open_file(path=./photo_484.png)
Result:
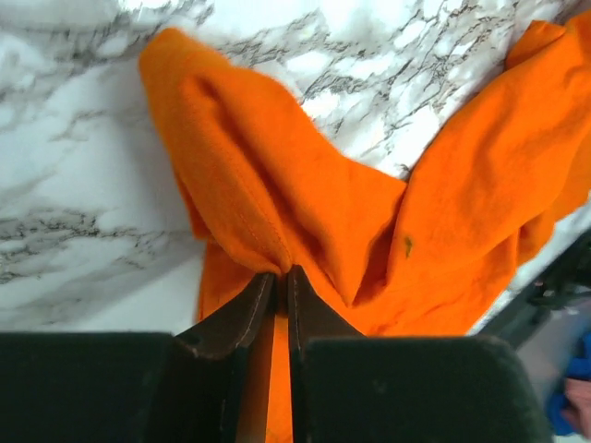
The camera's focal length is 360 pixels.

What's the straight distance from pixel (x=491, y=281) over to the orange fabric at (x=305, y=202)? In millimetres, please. 225
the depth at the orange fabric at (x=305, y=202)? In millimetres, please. 148
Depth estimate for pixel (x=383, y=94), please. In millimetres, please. 193
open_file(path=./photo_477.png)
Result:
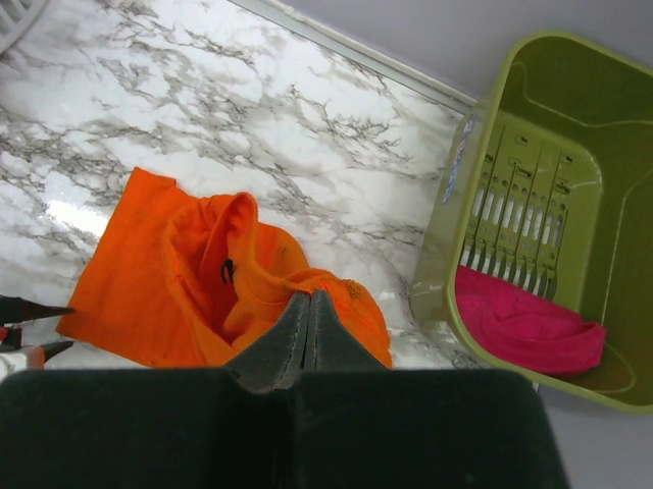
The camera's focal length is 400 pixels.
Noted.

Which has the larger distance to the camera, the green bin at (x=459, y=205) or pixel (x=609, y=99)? pixel (x=609, y=99)
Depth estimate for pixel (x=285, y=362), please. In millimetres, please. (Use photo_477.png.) 83
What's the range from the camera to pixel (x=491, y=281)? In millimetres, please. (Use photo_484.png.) 298
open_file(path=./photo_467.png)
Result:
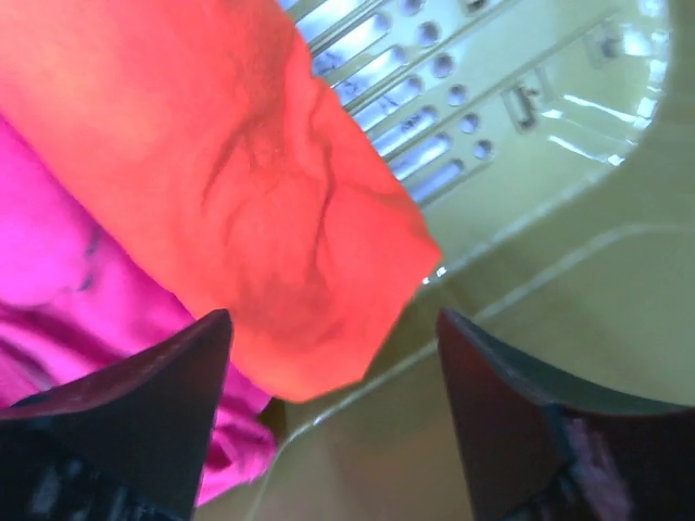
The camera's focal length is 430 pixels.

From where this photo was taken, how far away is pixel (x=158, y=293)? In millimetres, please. 184
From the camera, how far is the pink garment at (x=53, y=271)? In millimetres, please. 158
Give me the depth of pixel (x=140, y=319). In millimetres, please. 179
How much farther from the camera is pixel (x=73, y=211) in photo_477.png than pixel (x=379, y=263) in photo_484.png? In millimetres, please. 277
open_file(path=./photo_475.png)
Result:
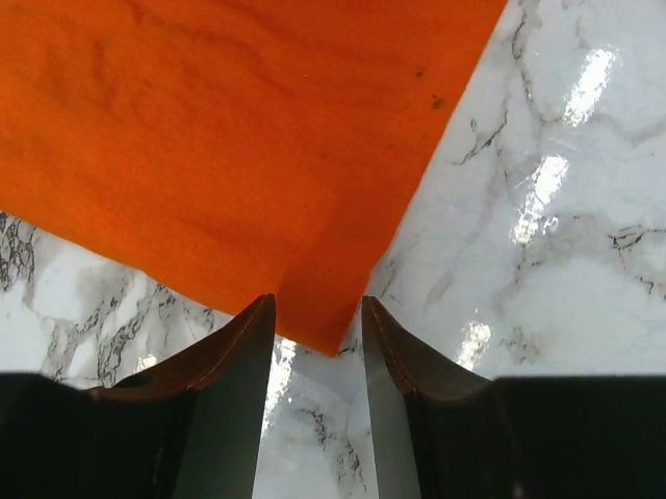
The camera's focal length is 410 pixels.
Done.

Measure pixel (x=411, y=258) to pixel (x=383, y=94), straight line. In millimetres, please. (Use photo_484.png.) 92
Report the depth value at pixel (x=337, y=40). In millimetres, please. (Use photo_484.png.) 166
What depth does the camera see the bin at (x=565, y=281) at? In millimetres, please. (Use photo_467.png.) 237
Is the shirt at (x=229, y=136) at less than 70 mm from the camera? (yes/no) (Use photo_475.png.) no
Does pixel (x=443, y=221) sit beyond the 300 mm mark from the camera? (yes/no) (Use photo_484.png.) no
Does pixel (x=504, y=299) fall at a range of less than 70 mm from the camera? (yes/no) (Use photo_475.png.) no
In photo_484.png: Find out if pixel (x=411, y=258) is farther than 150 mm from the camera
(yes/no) yes
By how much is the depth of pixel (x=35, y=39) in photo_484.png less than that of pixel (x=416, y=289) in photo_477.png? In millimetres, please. 384
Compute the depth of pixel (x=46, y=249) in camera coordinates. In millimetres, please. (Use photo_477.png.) 473
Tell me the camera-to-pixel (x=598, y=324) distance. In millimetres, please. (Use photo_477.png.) 474
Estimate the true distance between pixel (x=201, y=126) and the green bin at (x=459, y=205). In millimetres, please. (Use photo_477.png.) 347
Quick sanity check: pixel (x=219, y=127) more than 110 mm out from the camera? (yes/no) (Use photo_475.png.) yes
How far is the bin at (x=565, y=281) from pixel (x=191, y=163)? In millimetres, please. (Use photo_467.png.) 202
